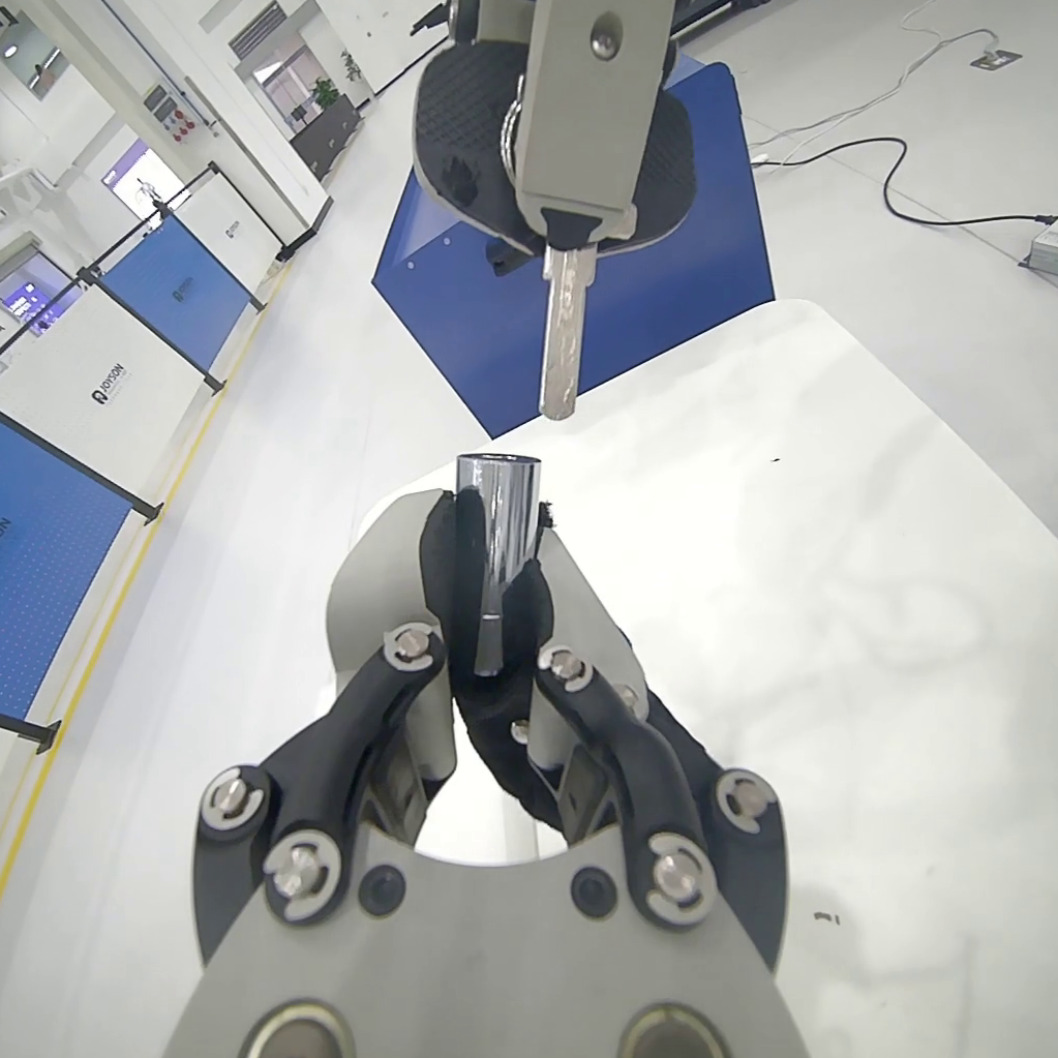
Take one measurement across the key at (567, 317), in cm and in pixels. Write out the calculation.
True span ≈ 3.2 cm
Endpoints: (564, 418), (570, 251)
Span in pixels = √((570 - 564)² + (418 - 251)²) = 167 px
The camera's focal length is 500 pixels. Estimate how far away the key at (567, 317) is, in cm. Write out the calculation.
Distance from the camera = focal length · true span / span in pixels = 500 · 3.2 / 167 = 9.6 cm
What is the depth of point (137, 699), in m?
2.008
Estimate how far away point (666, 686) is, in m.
0.359
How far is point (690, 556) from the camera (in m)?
0.406
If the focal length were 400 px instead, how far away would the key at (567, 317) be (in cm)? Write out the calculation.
Distance from the camera = focal length · true span / span in pixels = 400 · 3.2 / 167 = 7.7 cm
